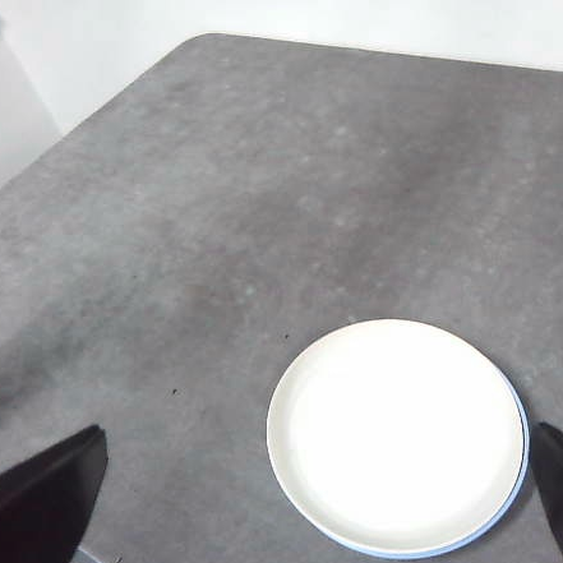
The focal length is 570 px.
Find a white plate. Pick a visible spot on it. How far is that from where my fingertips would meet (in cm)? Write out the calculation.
Where the fingertips would meet: at (322, 442), depth ≈ 12.3 cm
White plate: at (400, 430), depth ≈ 48.6 cm
Forward = object depth − fingertip depth = 48.6 − 12.3 = 36.3 cm
Right of the fingertips ≈ 6.8 cm
Down from the fingertips ≈ 7.7 cm
Total distance = √(forward² + right² + down²) = √(36.3² + 6.8² + 7.7²) = 37.7 cm
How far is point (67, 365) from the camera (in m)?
0.599
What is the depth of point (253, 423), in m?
0.519
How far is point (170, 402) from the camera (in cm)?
54.7
